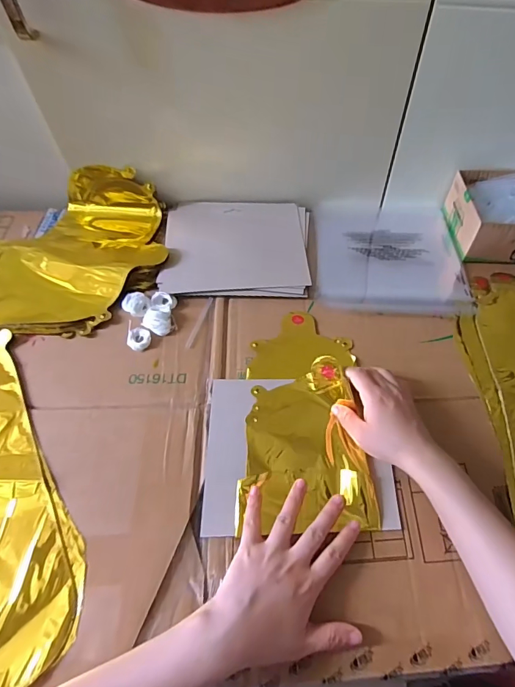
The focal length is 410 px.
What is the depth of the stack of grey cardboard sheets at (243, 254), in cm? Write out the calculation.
Opposite edges: (156, 279), (311, 281)
Physical size ≈ 21.8 cm
Size in pixels = √((311 - 156)² + (281 - 279)²) = 155 px
Distance = focal length × physical size / size in pixels = 410 × 21.8 / 155 = 57.7 cm
